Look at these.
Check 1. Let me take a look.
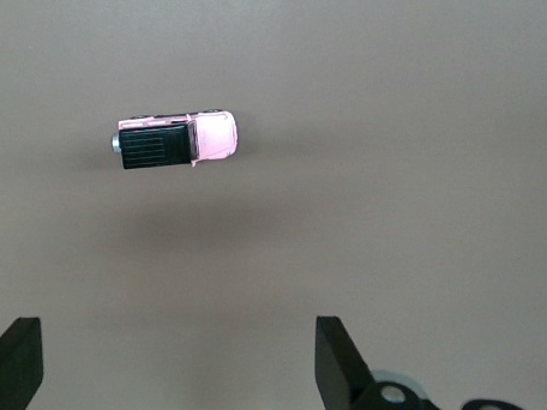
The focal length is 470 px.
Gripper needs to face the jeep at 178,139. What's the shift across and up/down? left: 0.021 m / up: 0.046 m
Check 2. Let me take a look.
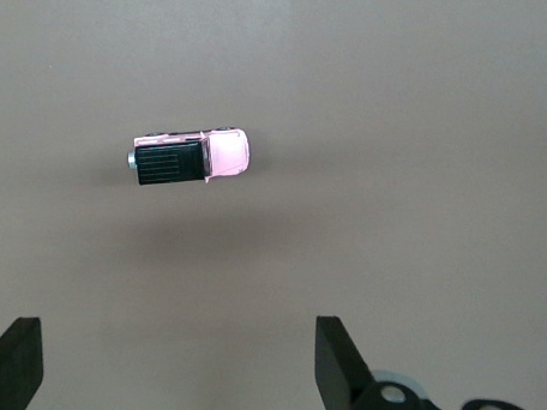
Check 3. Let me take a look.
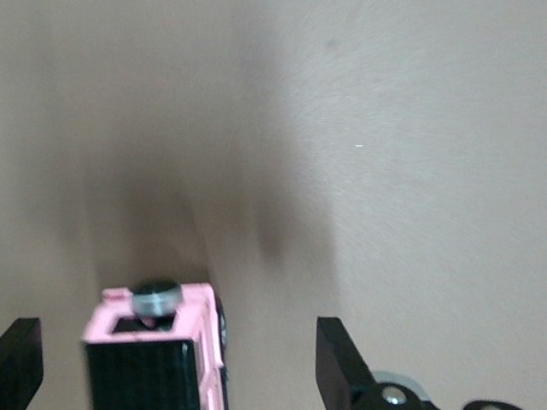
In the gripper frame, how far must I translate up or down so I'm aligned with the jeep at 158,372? down: 0.007 m
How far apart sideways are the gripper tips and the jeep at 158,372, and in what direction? left: 0.006 m
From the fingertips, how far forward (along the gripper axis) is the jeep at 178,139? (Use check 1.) about 0.315 m
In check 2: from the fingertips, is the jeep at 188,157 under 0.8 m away yes
